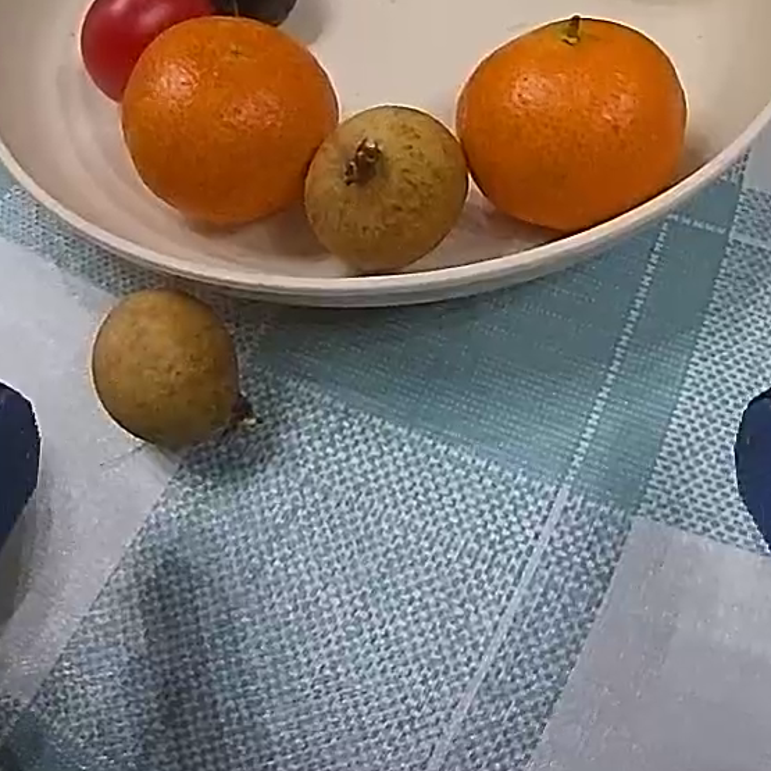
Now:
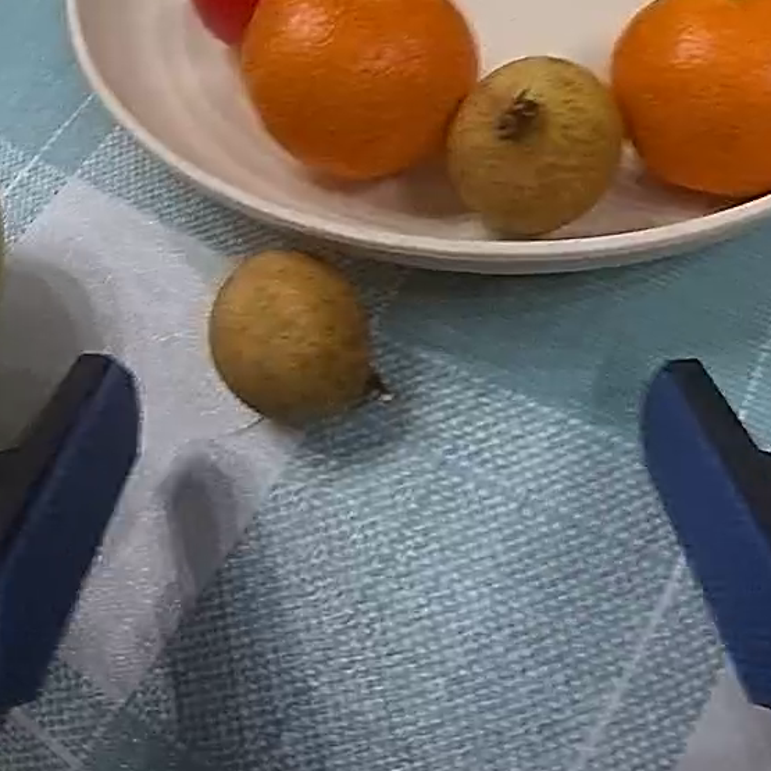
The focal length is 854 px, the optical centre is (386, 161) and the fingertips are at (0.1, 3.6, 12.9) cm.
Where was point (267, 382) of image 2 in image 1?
[141, 410]
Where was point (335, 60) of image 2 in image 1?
[198, 117]
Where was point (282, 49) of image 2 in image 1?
[152, 107]
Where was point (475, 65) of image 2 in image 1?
[333, 115]
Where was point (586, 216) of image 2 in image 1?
[436, 250]
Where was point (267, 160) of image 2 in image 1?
[148, 208]
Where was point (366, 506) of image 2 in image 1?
[237, 521]
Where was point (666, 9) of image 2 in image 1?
[507, 56]
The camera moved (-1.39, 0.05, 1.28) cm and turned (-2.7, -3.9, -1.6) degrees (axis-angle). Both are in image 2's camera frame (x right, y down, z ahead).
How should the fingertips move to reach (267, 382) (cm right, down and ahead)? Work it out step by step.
Match in image 1: (141, 410)
Lens distortion: too large to triangulate
Depth ≈ 11.6 cm
Right of the camera = (x - centre x) * depth / focal length = (267 - 386) * 11.6 / 854 = -1.6 cm
Down from the camera = (y - centre y) * depth / focal length = (382 - 161) * 11.6 / 854 = 3.0 cm
Offset = (right, down, depth) - fingertips = (-1.6, 3.0, 11.6) - (0.1, 3.6, 12.9) = (-1.7, -0.6, -1.3) cm
If I closed now, would that point be between the fingertips? yes
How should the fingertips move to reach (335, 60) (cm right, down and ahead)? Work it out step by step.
Match in image 1: (198, 117)
Lens distortion: small
Corrected for the turn = (198, 117) rotated by (2.7, 3.9, 1.6) degrees = (259, 73)
Parallax in x = 259 - 335 = -76 px
Pixels from centre = 259 - 386 = -127 px
Depth = (focal length * move right - pixels from centre * move ahead) / parallax = (854 * (-1.39) - (-127) * 1.28) / (-76) = (-1187.06 - (-162.56)) / (-76) = -1024.5 / (-76) = 13.5 cm
Right of the camera = (x - centre x) * depth / focal length = (335 - 386) * 13.5 / 854 = -0.8 cm
Down from the camera = (y - centre y) * depth / focal length = (60 - 161) * 13.5 / 854 = -1.6 cm
Offset = (right, down, depth) - fingertips = (-0.8, -1.6, 13.5) - (0.1, 3.6, 12.9) = (-0.9, -5.2, 0.6) cm
If I closed now, would that point be between the fingertips? no
